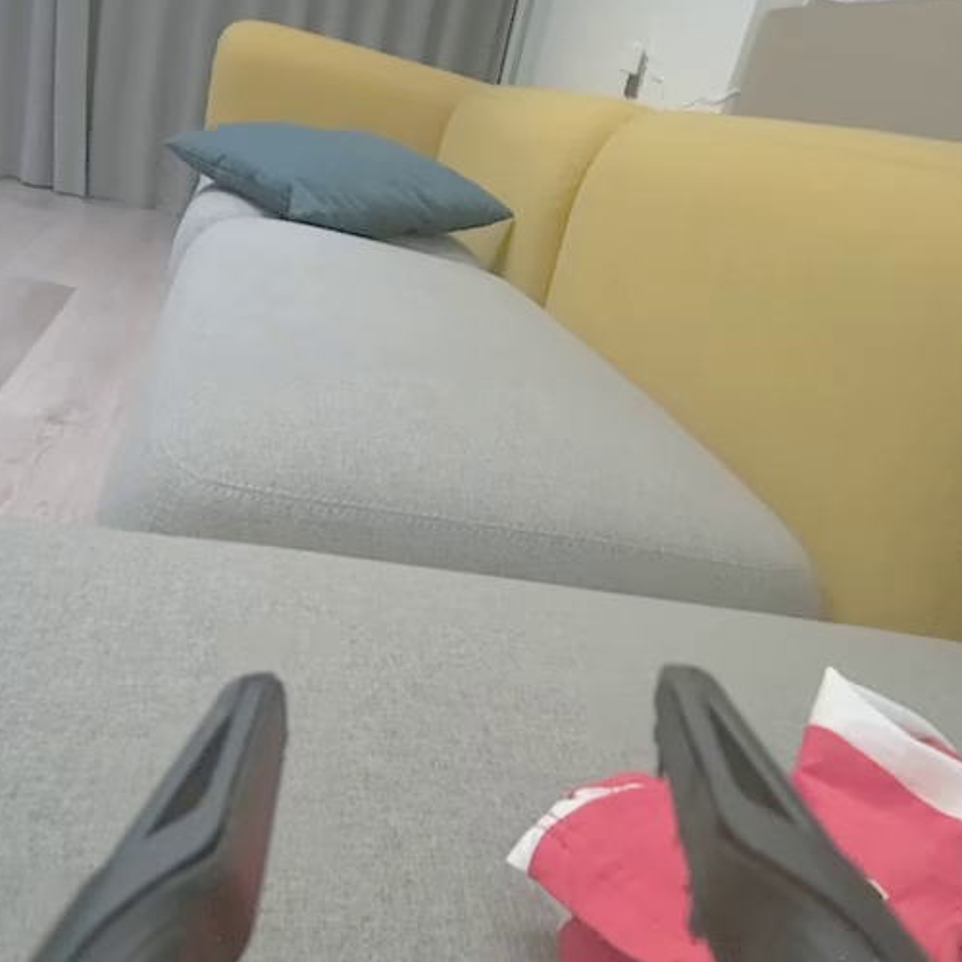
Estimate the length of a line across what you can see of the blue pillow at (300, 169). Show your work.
Actual size ~ 64.4 cm
Edges: (172, 140), (506, 217)
Apparent size = sqrt((506 - 172)**2 + (217 - 140)**2) = 343 px
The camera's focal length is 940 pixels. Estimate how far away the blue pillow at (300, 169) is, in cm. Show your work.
Depth = focal length * actual size / apparent size = 940 * 64.4 / 343 = 176.5 cm
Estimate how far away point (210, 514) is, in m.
0.616
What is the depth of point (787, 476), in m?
0.901
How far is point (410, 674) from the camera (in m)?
0.378
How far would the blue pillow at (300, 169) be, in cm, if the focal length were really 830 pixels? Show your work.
Depth = focal length * actual size / apparent size = 830 * 64.4 / 343 = 155.8 cm
